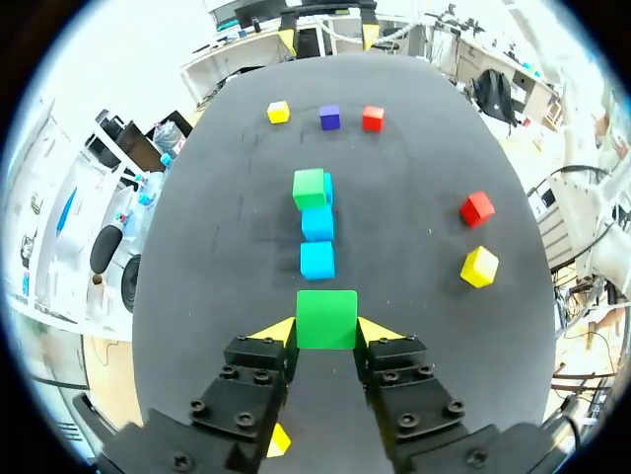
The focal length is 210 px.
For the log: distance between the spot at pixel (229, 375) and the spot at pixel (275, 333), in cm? I get 3.1 centimetres.
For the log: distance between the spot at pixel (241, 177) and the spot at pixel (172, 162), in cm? I get 107.4 centimetres.
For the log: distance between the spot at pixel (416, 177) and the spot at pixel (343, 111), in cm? I get 19.1 centimetres.
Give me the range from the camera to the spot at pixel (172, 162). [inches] Somewhere near 36.3 inches.
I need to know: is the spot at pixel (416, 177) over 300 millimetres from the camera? No.
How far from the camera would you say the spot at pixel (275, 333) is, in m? The camera is 0.088 metres from the spot at pixel (275, 333).
